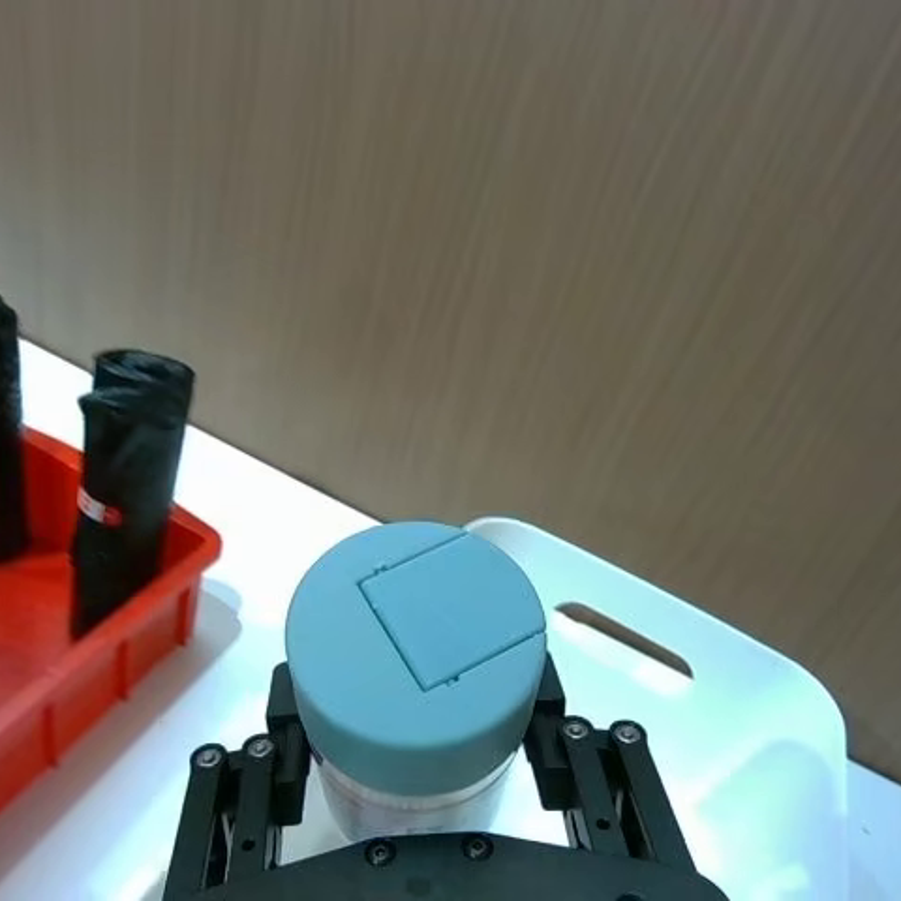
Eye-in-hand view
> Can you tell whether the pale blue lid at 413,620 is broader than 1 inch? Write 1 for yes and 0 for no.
1
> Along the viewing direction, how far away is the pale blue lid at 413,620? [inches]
The camera is 5.2 inches from the pale blue lid at 413,620.
